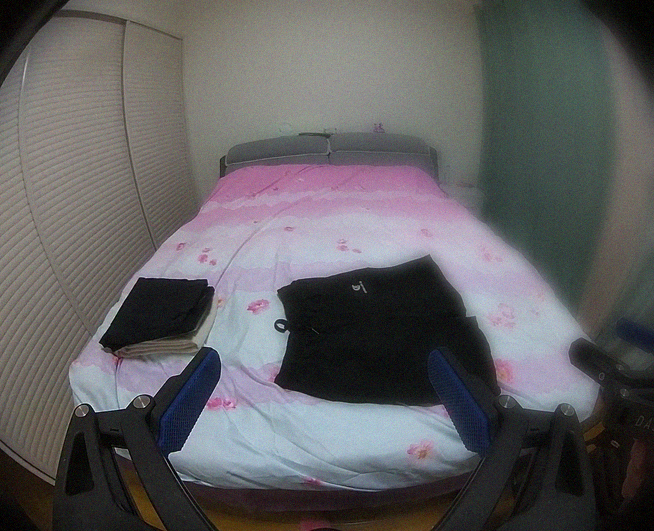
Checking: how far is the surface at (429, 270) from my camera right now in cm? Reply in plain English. Roughly 79 cm from the viewpoint.
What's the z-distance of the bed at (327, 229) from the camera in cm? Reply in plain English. About 104 cm from the camera.
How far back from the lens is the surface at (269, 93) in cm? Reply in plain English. Estimated at 182 cm.
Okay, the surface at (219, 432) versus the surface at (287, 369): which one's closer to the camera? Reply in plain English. It's the surface at (219, 432).
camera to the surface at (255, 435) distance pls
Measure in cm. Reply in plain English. 41 cm from the camera.
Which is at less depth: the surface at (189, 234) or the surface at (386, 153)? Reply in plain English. The surface at (189, 234) is the nearer one.
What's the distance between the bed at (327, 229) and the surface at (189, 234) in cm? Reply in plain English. 69 cm or so.
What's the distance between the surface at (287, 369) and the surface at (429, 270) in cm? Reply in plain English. They're about 55 cm apart.
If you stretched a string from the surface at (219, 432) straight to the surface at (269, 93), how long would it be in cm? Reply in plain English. Roughly 246 cm.
